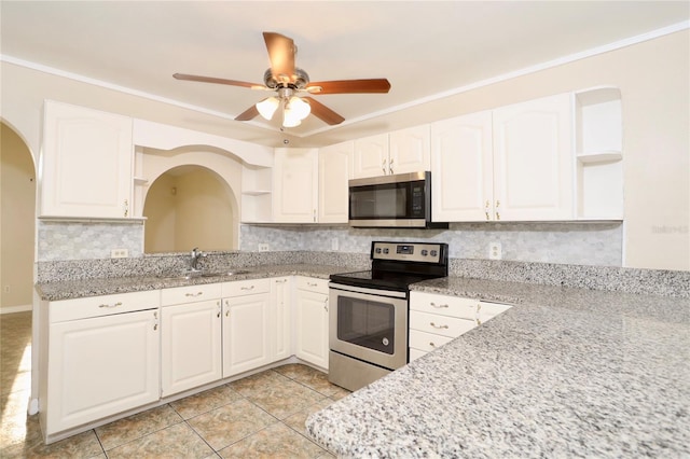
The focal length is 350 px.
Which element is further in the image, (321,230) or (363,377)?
(321,230)

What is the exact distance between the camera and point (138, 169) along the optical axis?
2836 millimetres

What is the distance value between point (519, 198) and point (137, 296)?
2.51 meters

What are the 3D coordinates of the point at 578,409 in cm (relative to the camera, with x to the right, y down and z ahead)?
(42, 33, 63)

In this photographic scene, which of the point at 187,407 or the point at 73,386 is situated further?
the point at 187,407

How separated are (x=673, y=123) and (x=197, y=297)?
314cm

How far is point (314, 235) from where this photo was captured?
3.89 meters

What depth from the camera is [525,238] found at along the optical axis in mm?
2410

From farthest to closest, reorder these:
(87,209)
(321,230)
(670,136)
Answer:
(321,230)
(87,209)
(670,136)

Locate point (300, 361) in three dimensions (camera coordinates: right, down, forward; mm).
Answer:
(-411, 1213, 3197)

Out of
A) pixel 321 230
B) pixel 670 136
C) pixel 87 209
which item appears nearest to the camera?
pixel 670 136

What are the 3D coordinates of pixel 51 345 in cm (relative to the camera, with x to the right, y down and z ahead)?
(-165, 65, 196)

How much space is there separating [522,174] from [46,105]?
2.98 metres

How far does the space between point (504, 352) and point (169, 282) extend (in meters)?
2.22

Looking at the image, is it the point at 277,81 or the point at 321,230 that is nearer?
the point at 277,81

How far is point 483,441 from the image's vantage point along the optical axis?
0.54 m

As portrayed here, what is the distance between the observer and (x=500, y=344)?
1018mm

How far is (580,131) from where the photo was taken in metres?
2.08

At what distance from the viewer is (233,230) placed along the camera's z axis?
11.7ft

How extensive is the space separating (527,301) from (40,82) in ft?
11.2

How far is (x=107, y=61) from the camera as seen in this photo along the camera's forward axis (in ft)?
7.72

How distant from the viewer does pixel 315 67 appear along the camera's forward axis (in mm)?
2432

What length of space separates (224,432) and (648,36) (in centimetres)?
342
